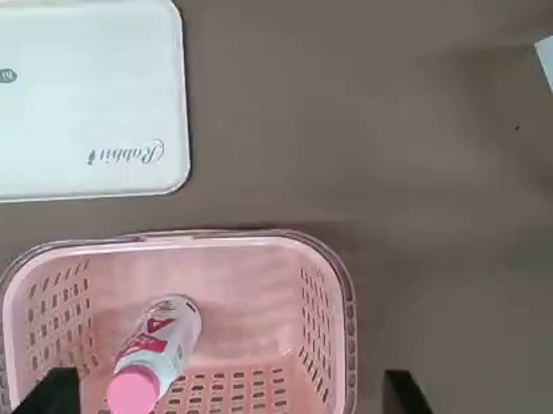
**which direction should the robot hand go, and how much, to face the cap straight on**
9.4 cm left, then 11.7 cm down

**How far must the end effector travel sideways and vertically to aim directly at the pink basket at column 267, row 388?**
0.7 cm right, then 18.8 cm down

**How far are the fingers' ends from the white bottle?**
30.4 cm

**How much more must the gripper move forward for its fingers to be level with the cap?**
22.6 cm

